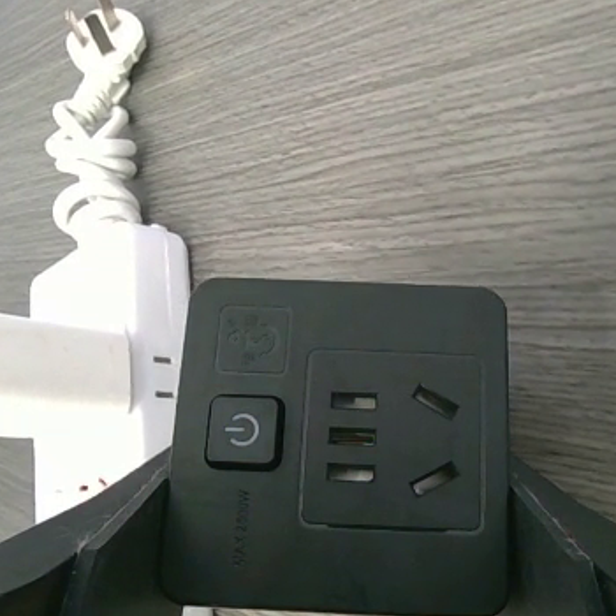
Pulled directly away from the camera, would the black plug located at (342, 444) lead the way ahead of the white power strip located at (80, 375)?

no

Moving rightward in the image from the white power strip located at (80, 375), is the gripper heading away from or toward the black plug located at (342, 444)?

toward

Would pulling the white power strip located at (80, 375) to the left bring it closer to the centre of the photo?

no

